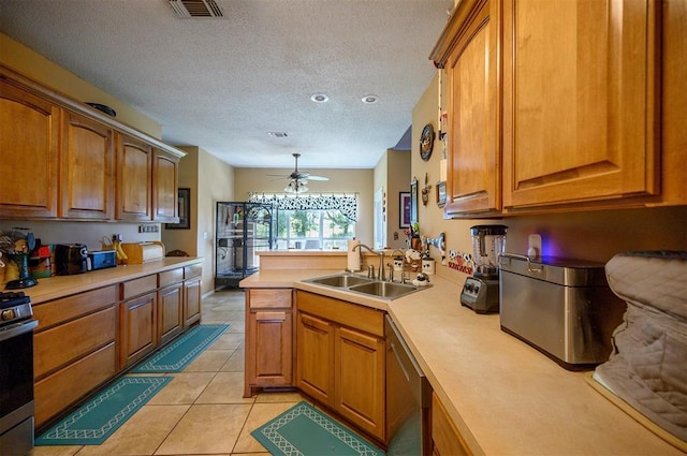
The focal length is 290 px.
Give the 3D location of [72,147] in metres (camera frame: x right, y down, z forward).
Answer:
(-2.08, -0.62, 2.23)

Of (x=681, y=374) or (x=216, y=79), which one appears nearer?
(x=681, y=374)

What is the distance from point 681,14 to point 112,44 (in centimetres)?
296

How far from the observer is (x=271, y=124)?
3768 mm

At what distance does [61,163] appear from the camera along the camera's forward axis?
7.00ft

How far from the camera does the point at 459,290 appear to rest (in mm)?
1819

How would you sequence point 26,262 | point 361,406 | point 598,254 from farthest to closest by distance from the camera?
1. point 26,262
2. point 361,406
3. point 598,254

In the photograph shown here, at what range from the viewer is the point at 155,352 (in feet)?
9.29

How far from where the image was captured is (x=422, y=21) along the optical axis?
1.86 metres

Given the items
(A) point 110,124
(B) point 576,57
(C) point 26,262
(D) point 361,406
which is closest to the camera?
(B) point 576,57

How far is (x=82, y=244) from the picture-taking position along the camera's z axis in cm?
264

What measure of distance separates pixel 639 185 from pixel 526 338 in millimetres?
639

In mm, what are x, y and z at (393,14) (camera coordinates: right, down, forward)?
(308, -1319, 1793)

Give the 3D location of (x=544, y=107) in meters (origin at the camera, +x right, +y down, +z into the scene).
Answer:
(0.55, -0.33, 0.80)

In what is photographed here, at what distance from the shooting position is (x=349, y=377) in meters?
1.74

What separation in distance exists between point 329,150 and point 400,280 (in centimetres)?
345

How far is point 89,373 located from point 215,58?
2473 millimetres

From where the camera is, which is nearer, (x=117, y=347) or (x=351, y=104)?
(x=117, y=347)

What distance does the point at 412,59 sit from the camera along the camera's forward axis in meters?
2.27

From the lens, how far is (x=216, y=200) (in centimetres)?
561

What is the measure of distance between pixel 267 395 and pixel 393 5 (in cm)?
274

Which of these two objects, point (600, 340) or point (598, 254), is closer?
point (600, 340)

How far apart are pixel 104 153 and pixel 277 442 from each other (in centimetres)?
271
